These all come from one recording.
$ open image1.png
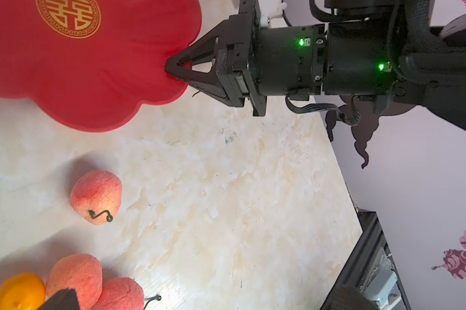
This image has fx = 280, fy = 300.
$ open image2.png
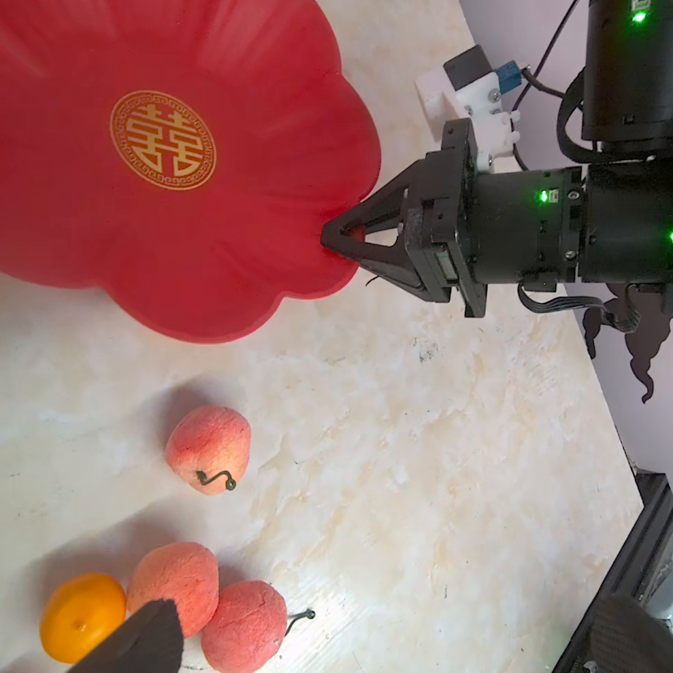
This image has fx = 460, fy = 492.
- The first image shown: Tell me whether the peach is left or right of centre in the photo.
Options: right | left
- left
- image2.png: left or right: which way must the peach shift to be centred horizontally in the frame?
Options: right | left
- right
